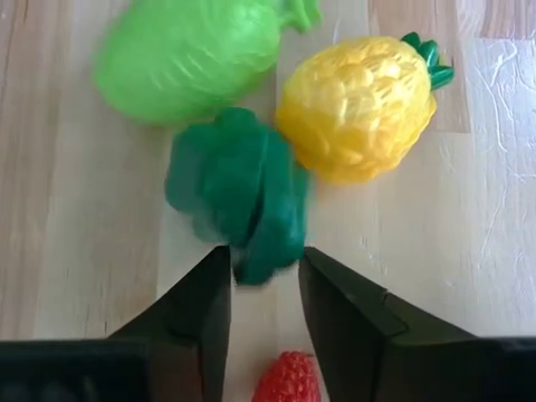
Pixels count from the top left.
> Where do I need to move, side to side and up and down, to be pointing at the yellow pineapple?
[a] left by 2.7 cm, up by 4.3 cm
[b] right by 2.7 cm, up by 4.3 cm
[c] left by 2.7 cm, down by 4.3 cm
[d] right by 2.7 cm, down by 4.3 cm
b
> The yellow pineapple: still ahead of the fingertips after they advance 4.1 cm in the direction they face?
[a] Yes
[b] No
b
